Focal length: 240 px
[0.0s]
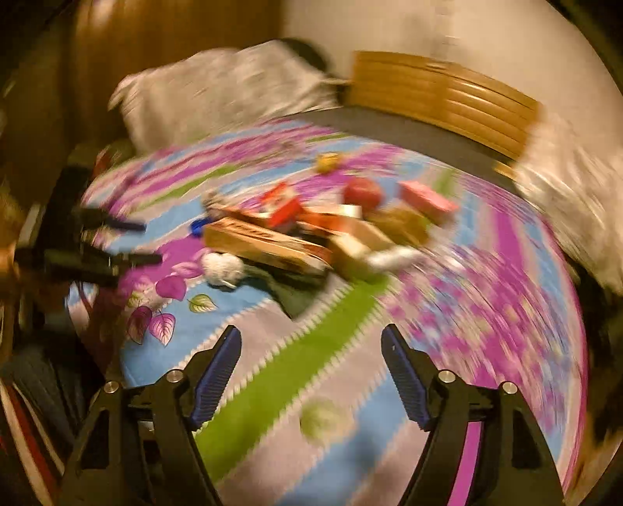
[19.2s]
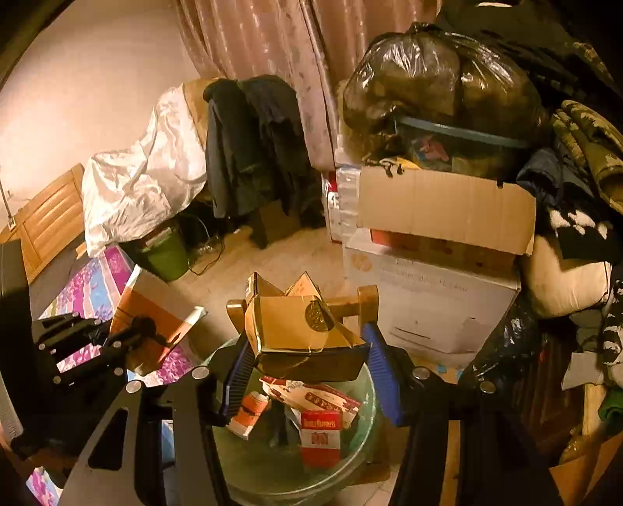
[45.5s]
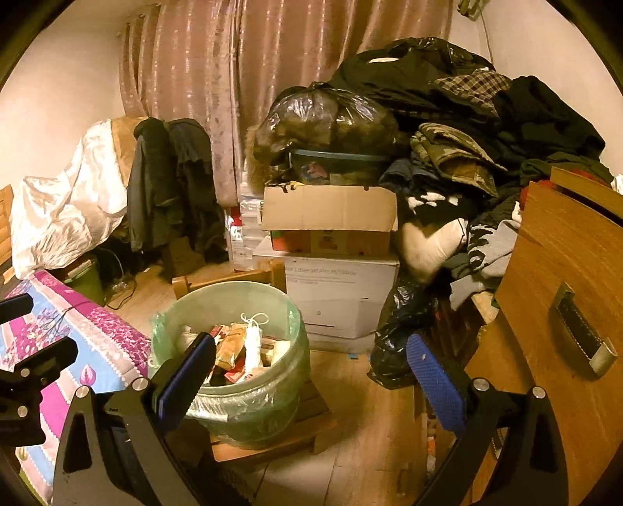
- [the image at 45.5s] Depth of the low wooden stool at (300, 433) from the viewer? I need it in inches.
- approx. 16.2in
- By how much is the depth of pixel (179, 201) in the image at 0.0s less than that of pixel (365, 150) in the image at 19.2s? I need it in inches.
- 12.1in
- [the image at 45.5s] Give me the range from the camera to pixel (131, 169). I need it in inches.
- approx. 37.7in
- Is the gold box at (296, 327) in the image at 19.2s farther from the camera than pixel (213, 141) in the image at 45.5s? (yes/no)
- no
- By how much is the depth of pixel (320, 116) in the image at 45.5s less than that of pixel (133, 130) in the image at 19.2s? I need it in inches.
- 32.9in
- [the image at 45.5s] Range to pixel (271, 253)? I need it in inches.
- approx. 32.0in
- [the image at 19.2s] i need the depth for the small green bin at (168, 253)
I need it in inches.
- approx. 51.1in
